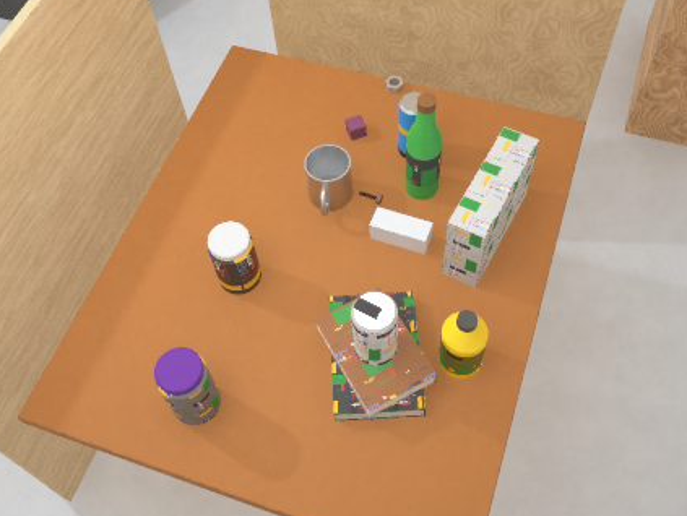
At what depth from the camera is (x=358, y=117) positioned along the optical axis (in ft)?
4.88

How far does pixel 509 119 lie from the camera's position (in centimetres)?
150.8

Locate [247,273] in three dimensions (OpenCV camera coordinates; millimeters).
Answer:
(-156, 25, 1289)

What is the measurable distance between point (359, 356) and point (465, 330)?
6.49 inches

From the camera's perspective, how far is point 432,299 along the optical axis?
1318 mm

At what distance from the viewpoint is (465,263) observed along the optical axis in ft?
4.20

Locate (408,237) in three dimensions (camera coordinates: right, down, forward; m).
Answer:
(0.110, -0.034, 1.336)

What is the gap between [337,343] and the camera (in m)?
1.22

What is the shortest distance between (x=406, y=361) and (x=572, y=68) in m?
0.83

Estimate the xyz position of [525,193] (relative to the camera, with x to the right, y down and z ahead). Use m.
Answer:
(0.322, -0.114, 1.403)

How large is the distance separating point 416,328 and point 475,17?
741 mm

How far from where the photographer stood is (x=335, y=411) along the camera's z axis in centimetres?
119.7

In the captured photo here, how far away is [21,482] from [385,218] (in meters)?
1.21

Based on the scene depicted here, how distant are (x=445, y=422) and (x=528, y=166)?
43.5 centimetres

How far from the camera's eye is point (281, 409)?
1.23 metres

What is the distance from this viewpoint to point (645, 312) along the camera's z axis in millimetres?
2094

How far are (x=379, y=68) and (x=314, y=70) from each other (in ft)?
1.03

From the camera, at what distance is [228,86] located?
5.211ft
